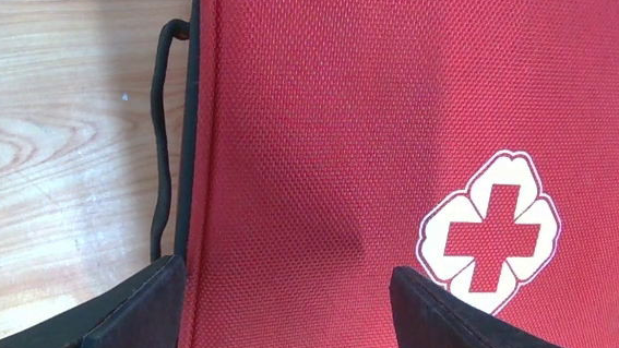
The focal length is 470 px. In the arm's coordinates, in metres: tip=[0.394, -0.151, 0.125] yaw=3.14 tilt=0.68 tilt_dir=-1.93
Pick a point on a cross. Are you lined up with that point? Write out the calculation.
Cross: pixel (492, 240)
Where the gripper would land if lowered straight down: (282, 263)
Gap right in the picture ≈ 0.080 m
Gap up in the picture ≈ 0.002 m
Picture right, in the arm's axes = (cos(yaw), sin(yaw)) = (cos(3.14), sin(3.14)) = (-1.000, 0.002)
Picture up, in the arm's axes = (-sin(yaw), cos(yaw)) = (-0.002, -1.000)
Move = gap right · picture right + gap up · picture up = 0.080 · (-1.000, 0.002) + 0.002 · (-0.002, -1.000) = (-0.080, -0.002) m
New position = tip + move = (0.394, -0.151) + (-0.080, -0.002) = (0.314, -0.153) m
Distance to move = √((-0.080)² + (-0.002)²) = 0.080 m
Lined up (within 0.02 m)? 0.080 ≥ 0.02, so no
